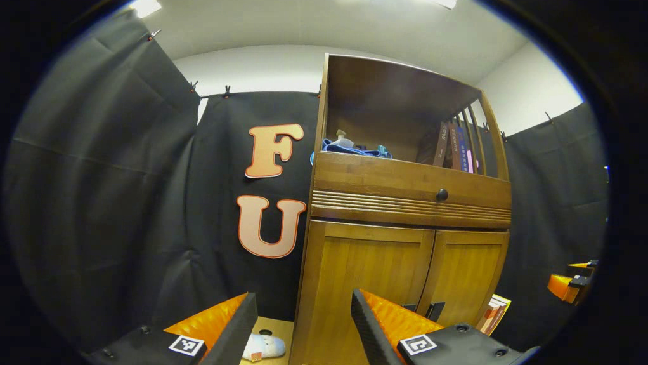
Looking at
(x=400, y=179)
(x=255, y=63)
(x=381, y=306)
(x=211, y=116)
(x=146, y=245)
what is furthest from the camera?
(x=255, y=63)

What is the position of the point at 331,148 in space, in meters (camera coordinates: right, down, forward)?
(0.020, -0.102, 0.533)

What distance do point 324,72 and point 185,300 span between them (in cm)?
123.7

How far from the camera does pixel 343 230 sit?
382mm

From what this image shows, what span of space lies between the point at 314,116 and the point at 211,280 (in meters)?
1.142

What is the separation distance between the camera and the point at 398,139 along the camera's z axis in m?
0.829

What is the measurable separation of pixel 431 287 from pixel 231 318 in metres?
0.443

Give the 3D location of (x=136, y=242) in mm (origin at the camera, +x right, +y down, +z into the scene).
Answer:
(-702, 235, 484)

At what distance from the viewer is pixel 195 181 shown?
35.44 inches

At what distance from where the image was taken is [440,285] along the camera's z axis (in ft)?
1.176

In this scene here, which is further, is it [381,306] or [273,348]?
[273,348]

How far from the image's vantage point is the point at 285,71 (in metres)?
1.190

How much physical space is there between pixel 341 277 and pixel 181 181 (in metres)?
0.910

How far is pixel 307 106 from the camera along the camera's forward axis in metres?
1.073

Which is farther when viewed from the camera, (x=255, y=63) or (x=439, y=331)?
(x=255, y=63)

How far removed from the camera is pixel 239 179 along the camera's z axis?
0.942m

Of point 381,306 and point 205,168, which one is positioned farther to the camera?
point 205,168

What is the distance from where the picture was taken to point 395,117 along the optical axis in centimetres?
85.0

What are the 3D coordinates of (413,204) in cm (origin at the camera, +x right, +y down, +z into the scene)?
(18.6, 4.6, 38.8)

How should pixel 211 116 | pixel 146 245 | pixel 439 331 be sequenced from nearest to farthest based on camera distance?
pixel 439 331
pixel 146 245
pixel 211 116

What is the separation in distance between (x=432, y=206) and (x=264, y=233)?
0.735m

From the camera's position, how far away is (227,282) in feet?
2.774

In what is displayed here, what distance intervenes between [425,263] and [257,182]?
811 millimetres
